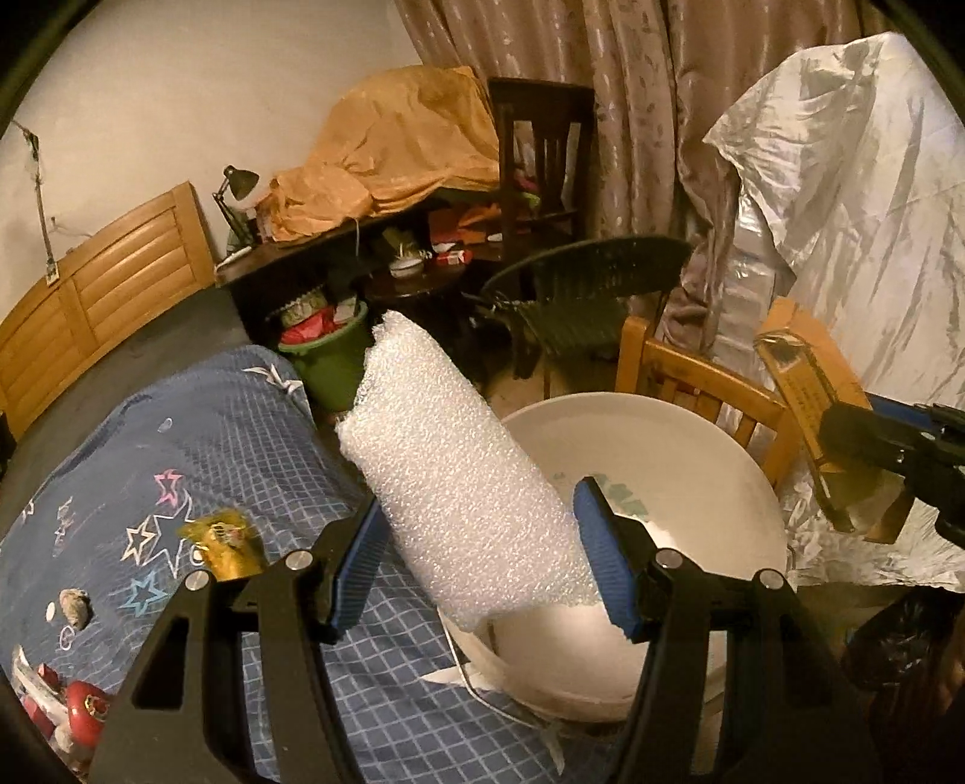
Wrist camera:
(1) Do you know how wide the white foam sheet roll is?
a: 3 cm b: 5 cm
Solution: b
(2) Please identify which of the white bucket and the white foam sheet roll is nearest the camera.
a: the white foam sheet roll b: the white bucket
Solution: a
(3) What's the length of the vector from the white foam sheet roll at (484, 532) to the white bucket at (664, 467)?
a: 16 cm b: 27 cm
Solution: b
